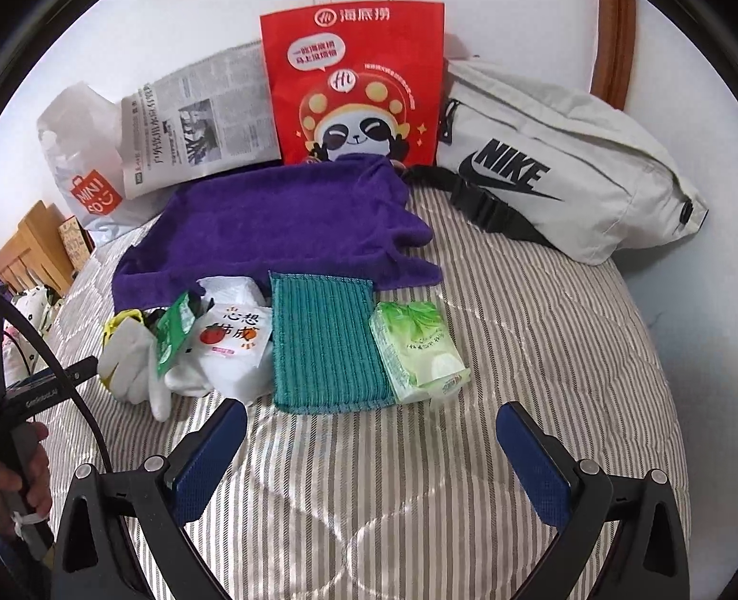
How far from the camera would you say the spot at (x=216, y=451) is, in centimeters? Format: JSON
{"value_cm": 7.6}
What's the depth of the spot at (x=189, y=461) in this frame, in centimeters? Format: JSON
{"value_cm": 6.2}
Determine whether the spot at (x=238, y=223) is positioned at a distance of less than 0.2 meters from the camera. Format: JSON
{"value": false}
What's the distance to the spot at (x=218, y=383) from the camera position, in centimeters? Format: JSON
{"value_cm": 19.2}
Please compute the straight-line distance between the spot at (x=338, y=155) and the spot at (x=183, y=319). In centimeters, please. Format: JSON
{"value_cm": 30.7}
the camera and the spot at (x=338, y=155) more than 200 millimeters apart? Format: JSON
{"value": true}
